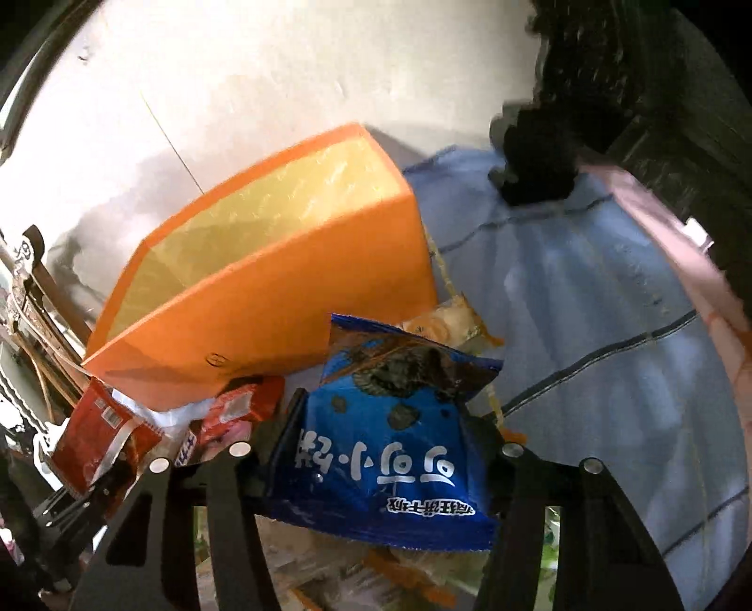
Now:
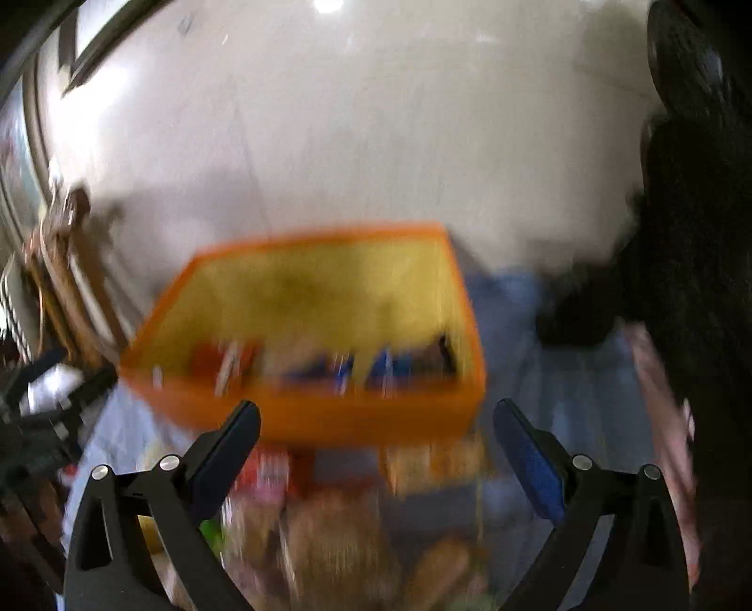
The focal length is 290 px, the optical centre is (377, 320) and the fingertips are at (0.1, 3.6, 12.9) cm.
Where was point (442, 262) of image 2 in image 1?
[371, 155]
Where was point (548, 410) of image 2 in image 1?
[533, 259]
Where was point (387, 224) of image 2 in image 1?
[306, 138]
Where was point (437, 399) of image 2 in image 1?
[377, 235]
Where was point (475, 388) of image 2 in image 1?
[406, 202]
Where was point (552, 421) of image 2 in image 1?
[542, 270]
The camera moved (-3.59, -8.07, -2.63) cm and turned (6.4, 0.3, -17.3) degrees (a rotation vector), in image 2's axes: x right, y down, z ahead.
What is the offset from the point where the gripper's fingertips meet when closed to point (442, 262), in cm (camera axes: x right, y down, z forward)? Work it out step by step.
Match in image 1: (371, 155)
Lens distortion: too large to triangulate
Estimated depth ≈ 32.1 cm
Right of the camera ≈ 7.4 cm
Down from the camera ≈ -6.6 cm
From the fingertips = (right, down, depth) - fingertips = (7.4, -6.6, 32.1) - (0.1, 3.6, 12.9) = (7.3, -10.2, 19.2) cm
If I closed now, would that point be between the fingertips? no
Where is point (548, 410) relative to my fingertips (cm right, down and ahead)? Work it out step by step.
Match in image 1: (533, 259)
Lens distortion: too large to triangulate
Estimated depth ≈ 25.8 cm
Right of the camera ≈ 18.2 cm
Down from the camera ≈ 9.6 cm
From the fingertips = (right, down, depth) - fingertips = (18.2, 9.6, 25.8) - (0.1, 3.6, 12.9) = (18.1, 6.0, 12.9) cm
If I closed now, would that point be between the fingertips? no
